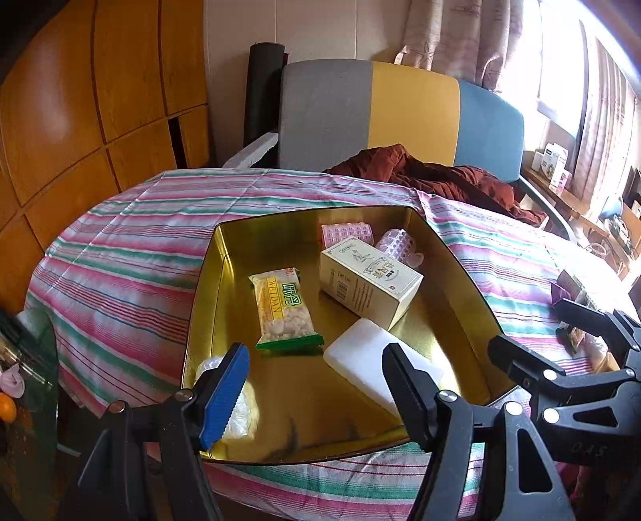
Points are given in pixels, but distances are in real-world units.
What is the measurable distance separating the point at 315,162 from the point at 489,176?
0.693 meters

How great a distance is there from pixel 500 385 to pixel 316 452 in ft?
0.593

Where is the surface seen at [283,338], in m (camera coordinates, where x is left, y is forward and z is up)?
(0.029, 0.219, -0.053)

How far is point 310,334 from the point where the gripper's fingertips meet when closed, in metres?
0.094

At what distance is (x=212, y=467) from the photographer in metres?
0.151

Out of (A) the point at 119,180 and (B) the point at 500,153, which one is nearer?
(A) the point at 119,180

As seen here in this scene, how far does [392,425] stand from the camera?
17.9 centimetres

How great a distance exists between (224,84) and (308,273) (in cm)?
134.3

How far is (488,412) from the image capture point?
64 millimetres

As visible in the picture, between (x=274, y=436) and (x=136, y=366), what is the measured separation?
17.0cm

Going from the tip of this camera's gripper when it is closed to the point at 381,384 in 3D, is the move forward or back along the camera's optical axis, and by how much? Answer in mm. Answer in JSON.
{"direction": "forward", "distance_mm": 49}

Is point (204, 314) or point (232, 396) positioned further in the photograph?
point (204, 314)

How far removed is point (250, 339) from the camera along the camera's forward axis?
0.793 feet

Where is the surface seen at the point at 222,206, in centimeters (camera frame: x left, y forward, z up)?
(17.9, 43.5, 14.2)

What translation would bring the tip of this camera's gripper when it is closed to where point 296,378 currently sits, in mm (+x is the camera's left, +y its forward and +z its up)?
(17, 83, -55)

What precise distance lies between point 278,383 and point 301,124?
100.4 cm

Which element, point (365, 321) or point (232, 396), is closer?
point (232, 396)

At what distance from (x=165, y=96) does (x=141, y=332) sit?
3.593 feet

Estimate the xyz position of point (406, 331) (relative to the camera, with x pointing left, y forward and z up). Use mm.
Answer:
(-96, 245, -55)

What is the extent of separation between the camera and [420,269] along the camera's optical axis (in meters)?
0.287

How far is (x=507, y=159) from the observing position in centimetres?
75.4

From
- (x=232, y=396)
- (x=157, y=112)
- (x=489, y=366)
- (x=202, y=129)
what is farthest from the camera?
(x=202, y=129)

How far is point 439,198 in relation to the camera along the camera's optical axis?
0.475 meters

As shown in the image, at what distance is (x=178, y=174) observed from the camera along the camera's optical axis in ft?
1.883

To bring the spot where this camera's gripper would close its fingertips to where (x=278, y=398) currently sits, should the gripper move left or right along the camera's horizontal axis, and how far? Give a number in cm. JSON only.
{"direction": "left", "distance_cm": 3.2}

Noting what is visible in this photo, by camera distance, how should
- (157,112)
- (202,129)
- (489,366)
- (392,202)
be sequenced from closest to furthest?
(489,366) < (392,202) < (157,112) < (202,129)

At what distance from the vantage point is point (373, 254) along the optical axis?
0.827 feet
